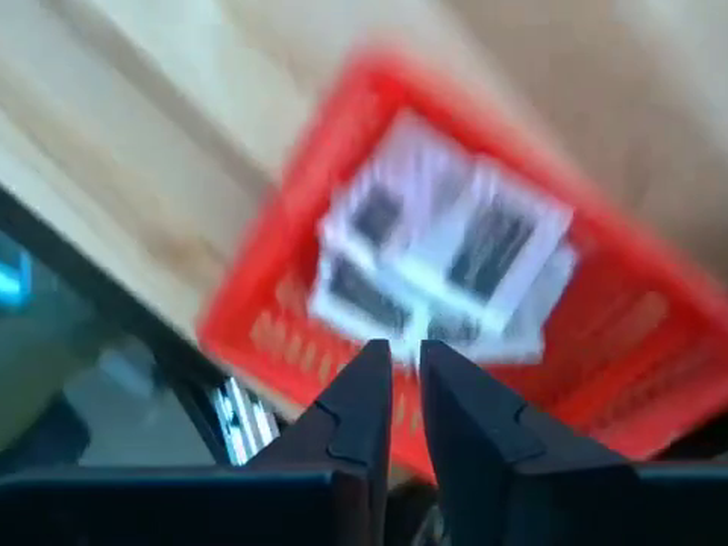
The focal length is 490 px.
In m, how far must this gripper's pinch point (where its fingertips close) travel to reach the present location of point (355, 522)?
0.063

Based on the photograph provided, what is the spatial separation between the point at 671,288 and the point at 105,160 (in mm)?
219

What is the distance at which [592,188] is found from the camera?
0.188m

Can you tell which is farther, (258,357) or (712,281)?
(712,281)

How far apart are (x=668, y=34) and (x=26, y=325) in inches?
27.23

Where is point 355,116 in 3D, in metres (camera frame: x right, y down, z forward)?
(-0.002, -0.042, 0.132)

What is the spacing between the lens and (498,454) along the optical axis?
6.1cm

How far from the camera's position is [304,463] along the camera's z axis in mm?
58

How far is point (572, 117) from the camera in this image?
178 mm

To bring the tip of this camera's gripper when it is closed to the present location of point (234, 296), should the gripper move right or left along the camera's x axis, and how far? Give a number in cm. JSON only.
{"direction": "left", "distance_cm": 5.3}

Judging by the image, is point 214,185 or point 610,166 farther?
point 214,185

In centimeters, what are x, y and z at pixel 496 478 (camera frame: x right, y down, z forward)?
(1.7, 2.6, 6.2)

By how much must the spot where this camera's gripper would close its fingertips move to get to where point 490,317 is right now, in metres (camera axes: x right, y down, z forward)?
(0.036, -0.002, 0.073)

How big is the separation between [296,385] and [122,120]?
0.427ft

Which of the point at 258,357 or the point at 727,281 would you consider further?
the point at 727,281

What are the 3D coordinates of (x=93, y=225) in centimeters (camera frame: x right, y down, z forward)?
(-12.5, -2.2, 22.7)

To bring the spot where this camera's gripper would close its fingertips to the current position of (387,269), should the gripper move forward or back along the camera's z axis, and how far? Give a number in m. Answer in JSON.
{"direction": "forward", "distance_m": 0.068}

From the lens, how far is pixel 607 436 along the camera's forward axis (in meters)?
0.182

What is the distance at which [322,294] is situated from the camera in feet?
0.605

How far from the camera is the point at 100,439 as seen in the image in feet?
2.403

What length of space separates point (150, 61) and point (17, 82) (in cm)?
6.1

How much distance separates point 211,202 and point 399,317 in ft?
0.314

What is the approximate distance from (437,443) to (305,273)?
4.10 inches

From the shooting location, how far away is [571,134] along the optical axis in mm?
181

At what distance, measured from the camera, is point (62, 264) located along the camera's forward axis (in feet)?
0.766
